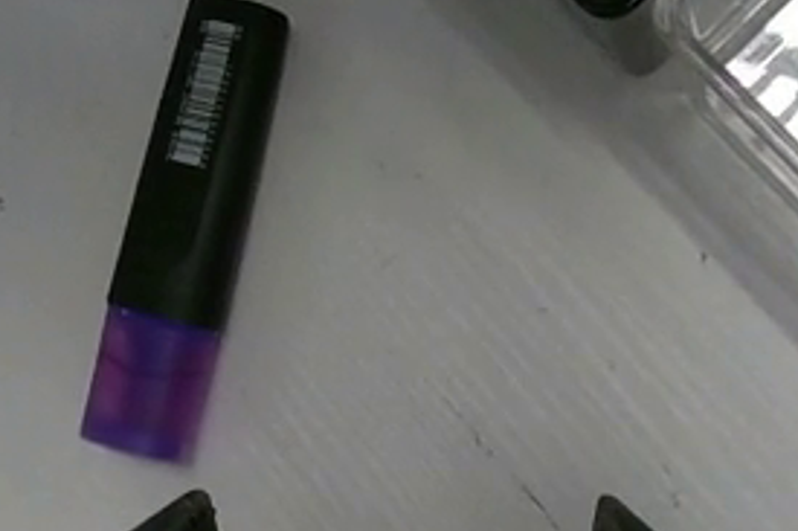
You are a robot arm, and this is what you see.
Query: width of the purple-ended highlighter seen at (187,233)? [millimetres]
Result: 25 millimetres
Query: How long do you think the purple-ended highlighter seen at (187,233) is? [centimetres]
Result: 10.3 centimetres
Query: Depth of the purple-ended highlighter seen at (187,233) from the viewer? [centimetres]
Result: 25.2 centimetres
